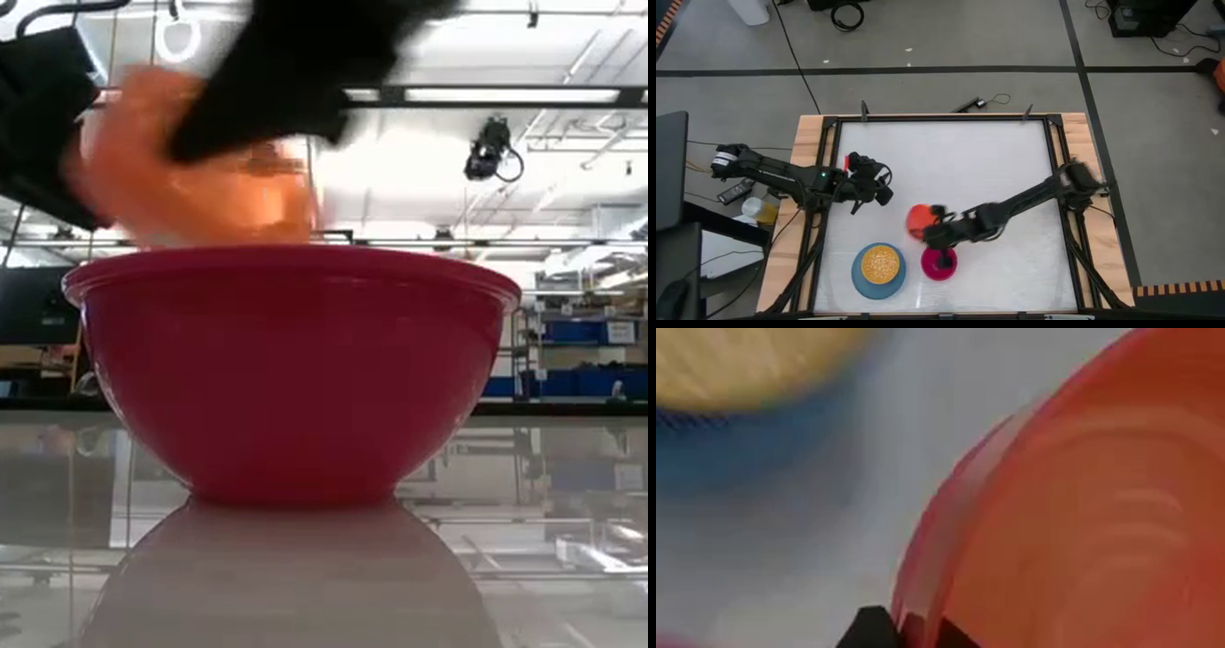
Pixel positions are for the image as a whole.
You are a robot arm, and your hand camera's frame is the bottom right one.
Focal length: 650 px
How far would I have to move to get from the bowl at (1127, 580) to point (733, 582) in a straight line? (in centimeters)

13.2 centimeters

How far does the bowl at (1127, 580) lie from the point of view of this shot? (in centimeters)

14.6 centimeters

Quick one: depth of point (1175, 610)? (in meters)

0.150 meters

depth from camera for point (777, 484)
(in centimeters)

23.9 centimeters

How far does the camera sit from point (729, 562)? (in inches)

8.7 inches

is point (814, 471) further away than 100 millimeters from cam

Yes

